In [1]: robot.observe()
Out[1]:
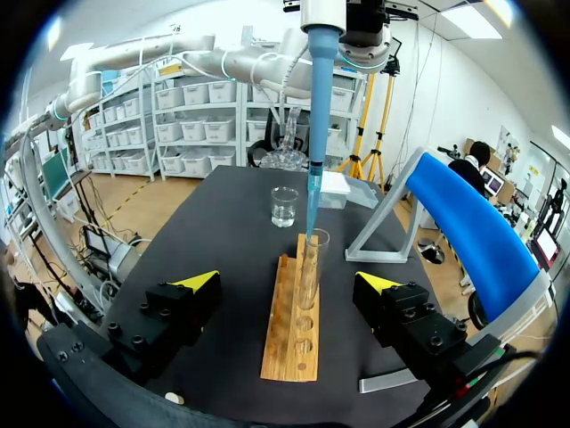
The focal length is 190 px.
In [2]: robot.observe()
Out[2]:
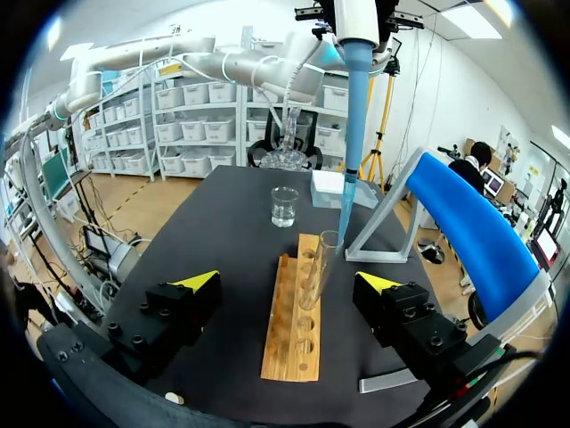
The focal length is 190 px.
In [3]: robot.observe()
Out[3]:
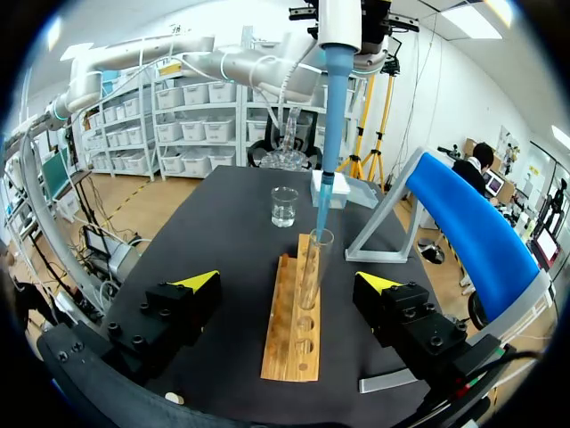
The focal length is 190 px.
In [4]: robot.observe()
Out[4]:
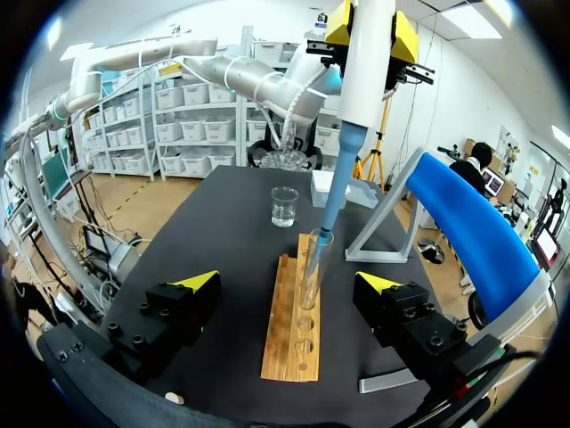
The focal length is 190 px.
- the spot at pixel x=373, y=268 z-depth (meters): 0.38
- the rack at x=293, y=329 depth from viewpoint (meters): 0.19
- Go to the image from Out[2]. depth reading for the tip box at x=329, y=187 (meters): 0.54
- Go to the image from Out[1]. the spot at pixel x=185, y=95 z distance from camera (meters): 1.52
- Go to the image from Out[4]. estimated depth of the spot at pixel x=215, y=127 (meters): 1.67
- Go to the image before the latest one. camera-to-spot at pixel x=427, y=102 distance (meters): 1.71
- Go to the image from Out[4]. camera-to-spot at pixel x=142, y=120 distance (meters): 1.62
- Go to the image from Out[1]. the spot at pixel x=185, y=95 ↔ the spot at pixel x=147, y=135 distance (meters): 0.88
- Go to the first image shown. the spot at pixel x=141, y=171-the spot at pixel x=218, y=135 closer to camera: spot at pixel x=218, y=135
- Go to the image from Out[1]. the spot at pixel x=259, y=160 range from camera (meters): 1.54
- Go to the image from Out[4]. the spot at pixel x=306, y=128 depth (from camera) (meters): 1.56
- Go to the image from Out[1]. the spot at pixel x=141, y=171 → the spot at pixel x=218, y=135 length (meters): 1.43
